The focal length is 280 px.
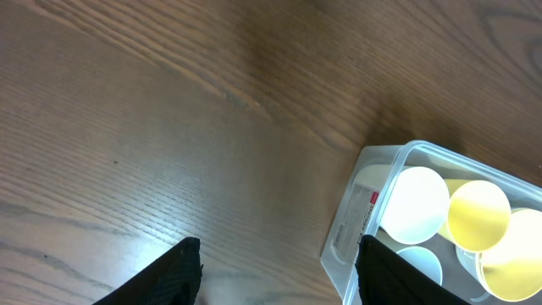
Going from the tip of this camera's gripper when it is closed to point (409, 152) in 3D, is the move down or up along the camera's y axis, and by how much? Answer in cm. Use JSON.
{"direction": "up", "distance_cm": 3.4}

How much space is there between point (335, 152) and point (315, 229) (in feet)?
0.329

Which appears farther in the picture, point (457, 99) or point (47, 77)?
point (457, 99)

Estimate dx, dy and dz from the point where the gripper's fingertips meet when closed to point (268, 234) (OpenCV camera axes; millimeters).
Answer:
(-5, 65, 240)

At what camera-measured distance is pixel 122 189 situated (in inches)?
11.76

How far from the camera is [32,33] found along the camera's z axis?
0.885 ft

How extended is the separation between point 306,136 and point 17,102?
0.305 metres

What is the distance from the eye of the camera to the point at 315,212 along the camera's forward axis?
34.5 centimetres

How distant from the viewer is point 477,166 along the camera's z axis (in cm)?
26.2

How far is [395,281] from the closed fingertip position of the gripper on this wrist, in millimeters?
42

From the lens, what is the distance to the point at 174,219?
1.025ft

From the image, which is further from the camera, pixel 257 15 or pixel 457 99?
pixel 457 99

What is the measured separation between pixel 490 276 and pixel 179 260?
0.436m

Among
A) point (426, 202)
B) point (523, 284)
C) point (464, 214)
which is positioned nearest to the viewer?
point (426, 202)

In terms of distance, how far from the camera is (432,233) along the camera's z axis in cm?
27.6

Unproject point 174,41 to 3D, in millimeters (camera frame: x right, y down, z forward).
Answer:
(-107, -121, 295)

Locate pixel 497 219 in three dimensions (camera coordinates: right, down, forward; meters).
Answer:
(0.241, 0.070, 0.292)

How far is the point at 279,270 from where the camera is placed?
0.342 m

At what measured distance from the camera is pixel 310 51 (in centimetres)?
32.6

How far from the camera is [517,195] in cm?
30.0

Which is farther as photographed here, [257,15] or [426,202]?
[257,15]

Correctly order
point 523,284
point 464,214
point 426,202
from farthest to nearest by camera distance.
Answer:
point 523,284, point 464,214, point 426,202

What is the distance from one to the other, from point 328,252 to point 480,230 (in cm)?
16.7

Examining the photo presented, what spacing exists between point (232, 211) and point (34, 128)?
0.728 feet

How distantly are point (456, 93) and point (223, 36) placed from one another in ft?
1.026

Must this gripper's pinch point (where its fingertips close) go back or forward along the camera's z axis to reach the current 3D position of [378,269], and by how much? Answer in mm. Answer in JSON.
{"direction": "back", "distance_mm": 19}

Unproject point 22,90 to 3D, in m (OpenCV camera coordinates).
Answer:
(-0.250, -0.063, 0.272)
